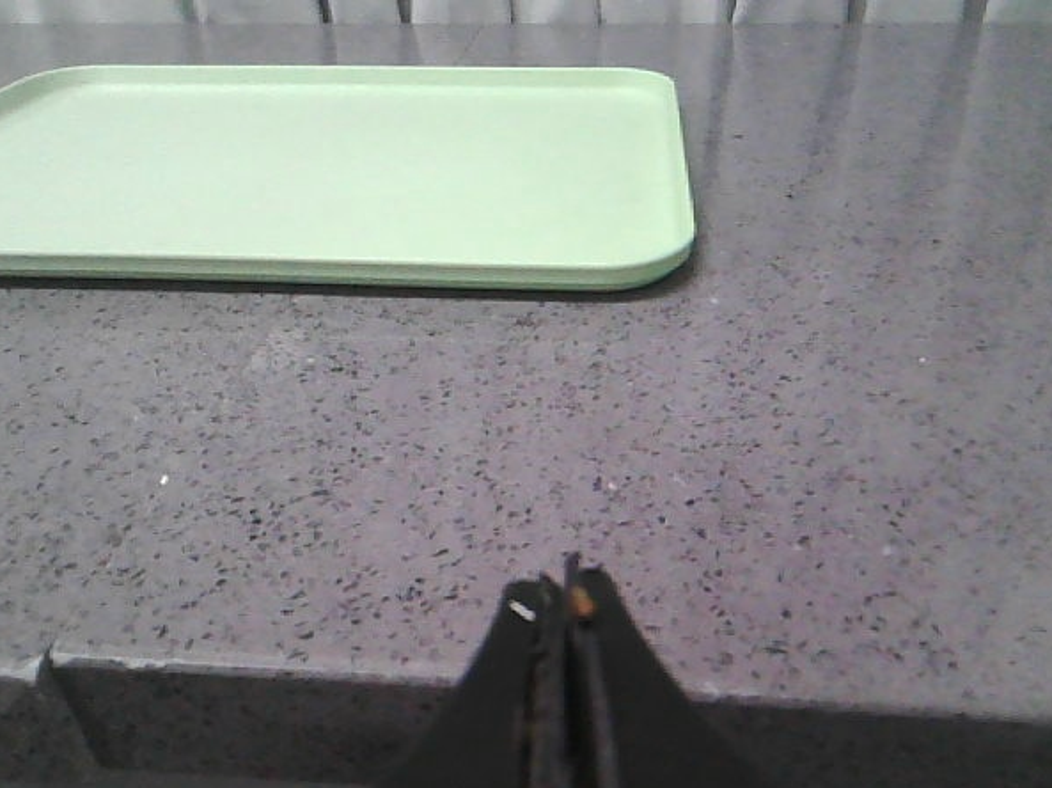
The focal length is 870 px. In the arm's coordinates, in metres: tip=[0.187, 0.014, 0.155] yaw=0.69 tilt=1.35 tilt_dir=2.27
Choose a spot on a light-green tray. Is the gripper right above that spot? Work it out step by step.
Light-green tray: at (517, 178)
Going straight down, the gripper lands: below the picture
Error right in the picture ~ -0.018 m
Error up in the picture ~ 0.307 m
Picture right, in the arm's axes = (cos(yaw), sin(yaw)) = (cos(0.69), sin(0.69)) = (0.771, 0.637)
Picture up, in the arm's axes = (-sin(yaw), cos(yaw)) = (-0.637, 0.771)
Move = error right * picture right + error up * picture up = -0.018 * (0.771, 0.637) + 0.307 * (-0.637, 0.771) = (-0.209, 0.225) m
Goal = tip + move = (0.187, 0.014) + (-0.209, 0.225) = (-0.022, 0.239) m
Distance to move = sqrt((-0.209)**2 + 0.225**2) = 0.307 m
Lined up (within 0.02 m)? 0.307 >= 0.02, so no
